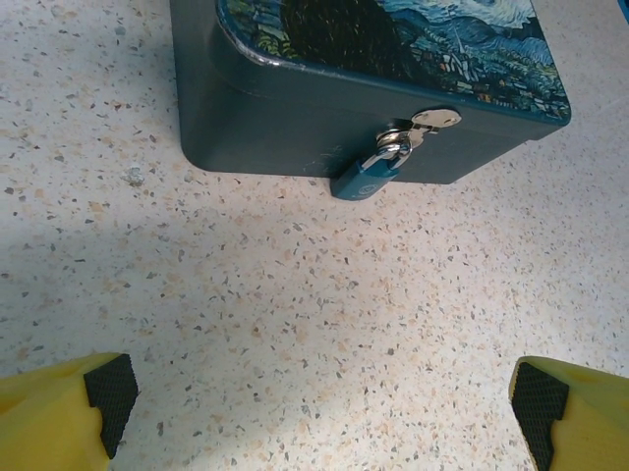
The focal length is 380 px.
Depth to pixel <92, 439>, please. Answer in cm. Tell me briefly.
Maybe 7.9 cm.

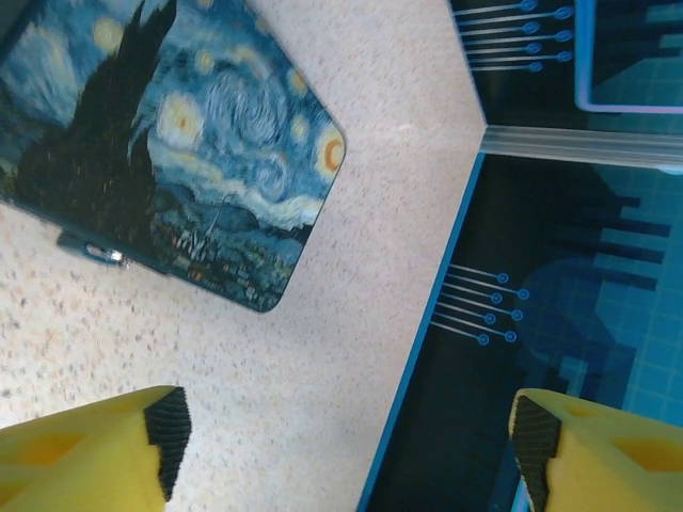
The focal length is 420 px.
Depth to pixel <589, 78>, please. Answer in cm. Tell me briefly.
Maybe 58.2 cm.

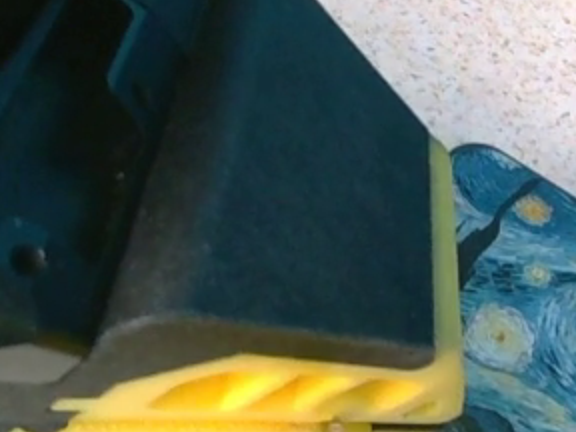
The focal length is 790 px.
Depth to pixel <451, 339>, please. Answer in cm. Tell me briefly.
Maybe 8.8 cm.

